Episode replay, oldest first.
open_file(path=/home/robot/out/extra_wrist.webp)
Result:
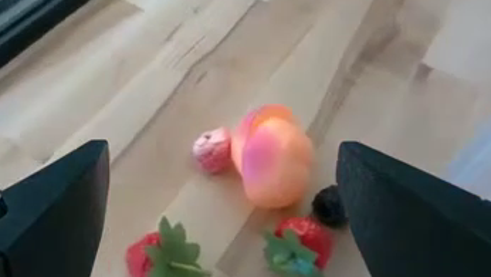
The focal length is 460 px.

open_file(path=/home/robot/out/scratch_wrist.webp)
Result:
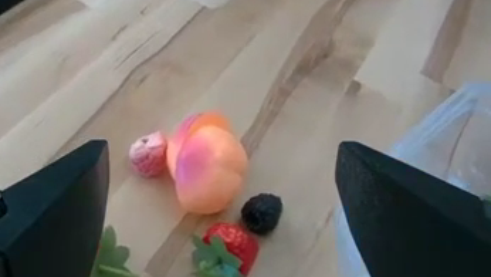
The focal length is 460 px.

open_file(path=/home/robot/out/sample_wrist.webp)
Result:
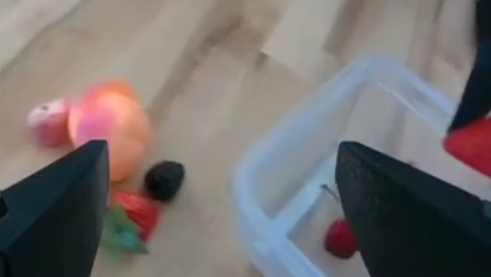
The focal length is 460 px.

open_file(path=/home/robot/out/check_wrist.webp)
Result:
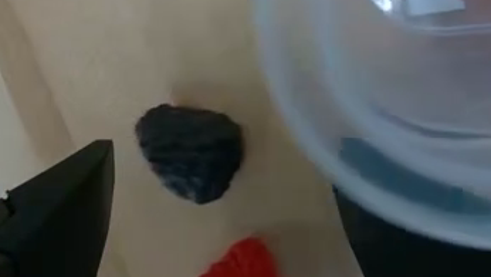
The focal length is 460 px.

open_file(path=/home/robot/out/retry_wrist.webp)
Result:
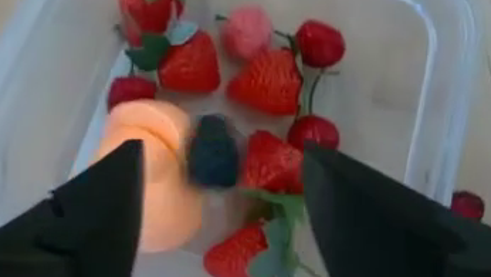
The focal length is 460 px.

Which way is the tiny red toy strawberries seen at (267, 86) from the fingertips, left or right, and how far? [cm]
About 3.0 centimetres to the right.
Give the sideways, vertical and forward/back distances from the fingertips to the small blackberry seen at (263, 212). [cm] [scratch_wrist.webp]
4.0 centimetres to the right, 12.2 centimetres down and 14.8 centimetres forward in the gripper frame.
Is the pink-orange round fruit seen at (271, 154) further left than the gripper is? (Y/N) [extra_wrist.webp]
N
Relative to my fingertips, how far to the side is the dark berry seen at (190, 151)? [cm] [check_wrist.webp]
Roughly 0.8 centimetres to the left.
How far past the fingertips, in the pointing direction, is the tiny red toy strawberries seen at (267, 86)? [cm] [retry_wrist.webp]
About 11.0 centimetres along the axis.
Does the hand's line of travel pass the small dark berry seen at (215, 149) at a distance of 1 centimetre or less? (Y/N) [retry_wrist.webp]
N
